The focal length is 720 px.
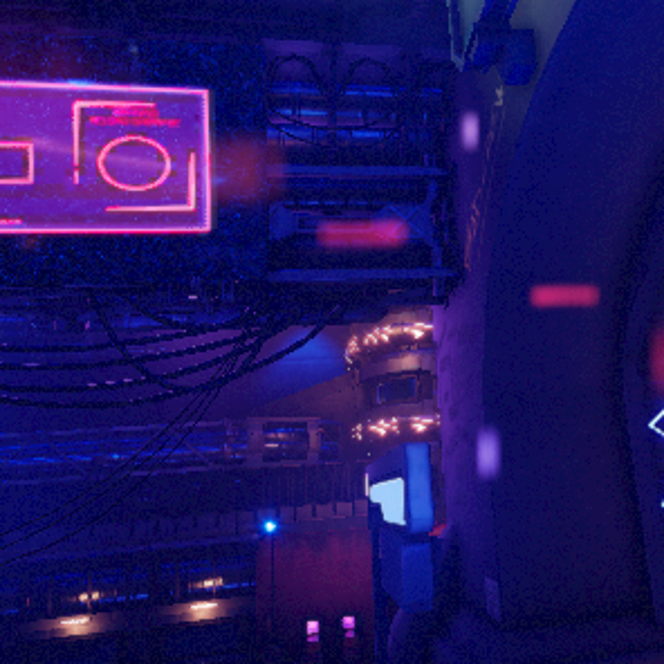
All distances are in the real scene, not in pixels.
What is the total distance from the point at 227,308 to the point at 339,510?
21334 millimetres

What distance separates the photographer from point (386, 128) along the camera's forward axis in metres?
15.5

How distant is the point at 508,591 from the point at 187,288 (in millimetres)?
8093

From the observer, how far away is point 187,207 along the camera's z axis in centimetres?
1356

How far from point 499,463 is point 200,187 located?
23.9 ft

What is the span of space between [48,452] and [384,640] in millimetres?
26313

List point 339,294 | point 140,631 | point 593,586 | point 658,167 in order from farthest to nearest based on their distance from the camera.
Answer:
point 140,631 > point 339,294 > point 593,586 > point 658,167

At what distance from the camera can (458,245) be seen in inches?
564

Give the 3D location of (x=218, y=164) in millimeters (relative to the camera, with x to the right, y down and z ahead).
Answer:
(-1937, -3084, 13509)

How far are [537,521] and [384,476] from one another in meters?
4.10

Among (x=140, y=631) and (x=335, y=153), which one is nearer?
(x=335, y=153)

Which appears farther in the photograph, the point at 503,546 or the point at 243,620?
the point at 243,620

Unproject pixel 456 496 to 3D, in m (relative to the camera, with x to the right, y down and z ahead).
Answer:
(2.76, 3.49, 15.49)

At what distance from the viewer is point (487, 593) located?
12.9m

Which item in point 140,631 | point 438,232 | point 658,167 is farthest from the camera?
point 140,631

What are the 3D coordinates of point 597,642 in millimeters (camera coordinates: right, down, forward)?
(4405, 5075, 11603)

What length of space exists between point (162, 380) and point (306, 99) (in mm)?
6038

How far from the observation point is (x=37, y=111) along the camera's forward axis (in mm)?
13350

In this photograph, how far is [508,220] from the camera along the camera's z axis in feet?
36.9

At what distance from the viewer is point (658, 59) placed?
8.42 m

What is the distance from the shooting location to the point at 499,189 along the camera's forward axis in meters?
11.1

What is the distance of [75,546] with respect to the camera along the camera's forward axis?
34.5m

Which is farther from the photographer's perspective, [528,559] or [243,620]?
[243,620]
